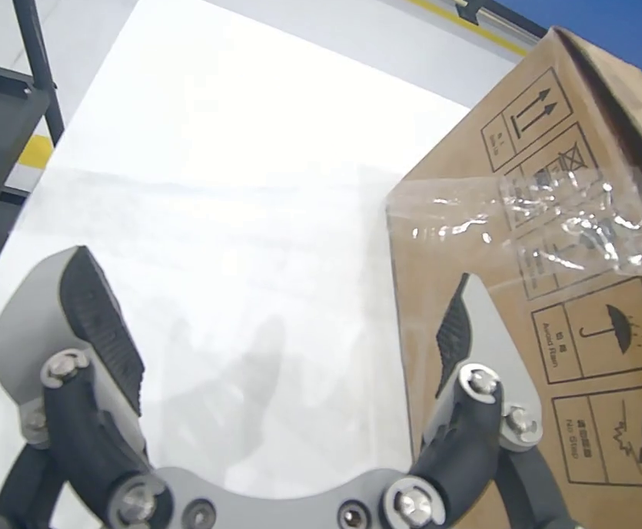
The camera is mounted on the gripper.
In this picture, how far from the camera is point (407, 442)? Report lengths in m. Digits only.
0.243

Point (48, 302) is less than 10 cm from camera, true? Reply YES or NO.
YES

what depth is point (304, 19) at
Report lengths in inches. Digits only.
60.1

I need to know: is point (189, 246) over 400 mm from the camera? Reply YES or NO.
NO

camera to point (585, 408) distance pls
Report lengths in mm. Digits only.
157

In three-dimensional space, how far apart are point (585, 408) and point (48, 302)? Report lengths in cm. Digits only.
19.3

